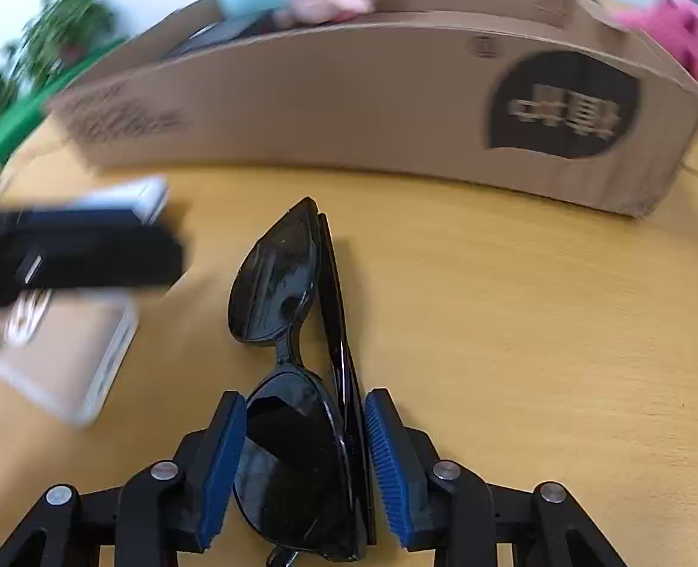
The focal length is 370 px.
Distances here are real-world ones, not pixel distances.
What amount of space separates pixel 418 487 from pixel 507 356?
0.074 meters

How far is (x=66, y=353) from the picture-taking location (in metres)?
0.161

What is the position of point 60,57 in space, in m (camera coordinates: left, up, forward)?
(0.902, 0.767, 0.753)

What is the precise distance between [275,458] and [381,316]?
69 millimetres

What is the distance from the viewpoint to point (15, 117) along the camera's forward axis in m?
0.765

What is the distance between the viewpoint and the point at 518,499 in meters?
0.071

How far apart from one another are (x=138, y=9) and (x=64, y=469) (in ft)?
4.262

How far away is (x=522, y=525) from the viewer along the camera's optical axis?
64 mm

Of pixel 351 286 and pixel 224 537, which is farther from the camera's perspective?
pixel 351 286

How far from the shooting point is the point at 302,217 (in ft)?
0.482

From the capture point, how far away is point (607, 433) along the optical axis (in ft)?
0.336

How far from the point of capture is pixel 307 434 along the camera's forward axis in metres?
0.108

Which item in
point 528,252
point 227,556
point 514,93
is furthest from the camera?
point 528,252

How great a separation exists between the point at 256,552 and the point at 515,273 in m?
0.149

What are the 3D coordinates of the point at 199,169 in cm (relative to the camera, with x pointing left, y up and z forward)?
(10.0, 7.9, 22.9)

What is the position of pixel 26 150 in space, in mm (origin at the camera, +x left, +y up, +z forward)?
(557, 249, 432)

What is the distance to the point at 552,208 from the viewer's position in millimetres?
165

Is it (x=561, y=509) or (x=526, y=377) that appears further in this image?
(x=526, y=377)

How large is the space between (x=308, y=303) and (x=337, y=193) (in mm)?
81

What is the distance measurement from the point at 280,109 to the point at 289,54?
0.111 feet

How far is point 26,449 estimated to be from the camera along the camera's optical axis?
129 millimetres

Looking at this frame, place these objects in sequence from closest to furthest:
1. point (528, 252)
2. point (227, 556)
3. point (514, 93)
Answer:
point (227, 556)
point (514, 93)
point (528, 252)

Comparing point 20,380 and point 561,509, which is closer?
point 561,509
